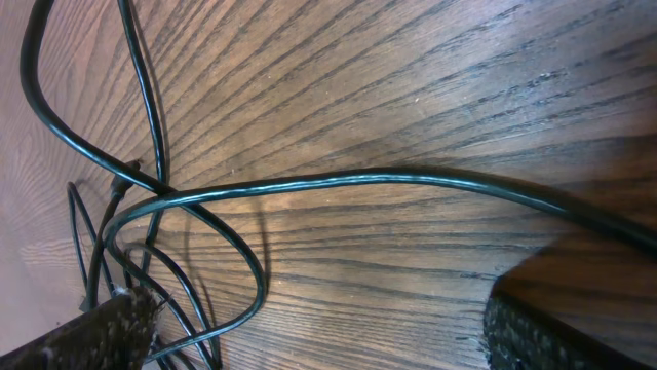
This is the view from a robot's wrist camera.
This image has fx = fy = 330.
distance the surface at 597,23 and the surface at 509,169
Somewhere around 3.5 centimeters.

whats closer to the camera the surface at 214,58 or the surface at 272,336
The surface at 214,58 is closer.

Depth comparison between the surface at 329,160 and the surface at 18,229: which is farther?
The surface at 18,229 is further away.

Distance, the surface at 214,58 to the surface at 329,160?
They're about 6.9 centimeters apart.

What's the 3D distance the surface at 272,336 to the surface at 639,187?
Straight line: 16.2 centimeters.

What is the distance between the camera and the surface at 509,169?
Somewhere near 8.4 centimeters.

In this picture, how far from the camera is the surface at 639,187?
Somewhere near 7.0 centimeters.

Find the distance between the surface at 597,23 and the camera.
Maybe 6.7 centimeters.

